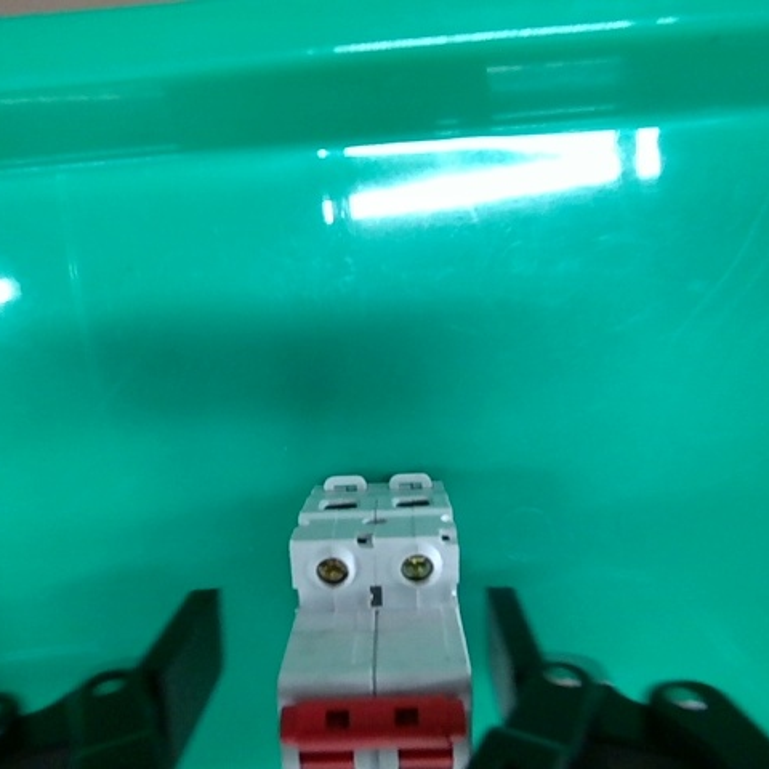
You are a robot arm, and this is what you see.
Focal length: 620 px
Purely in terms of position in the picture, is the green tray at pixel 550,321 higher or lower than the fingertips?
higher

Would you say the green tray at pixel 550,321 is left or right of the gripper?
right

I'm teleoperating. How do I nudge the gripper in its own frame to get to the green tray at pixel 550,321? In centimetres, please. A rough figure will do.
5 cm right, then 8 cm up, then 1 cm forward

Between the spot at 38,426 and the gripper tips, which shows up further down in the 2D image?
the gripper tips

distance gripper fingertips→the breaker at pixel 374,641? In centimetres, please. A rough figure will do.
about 5 cm

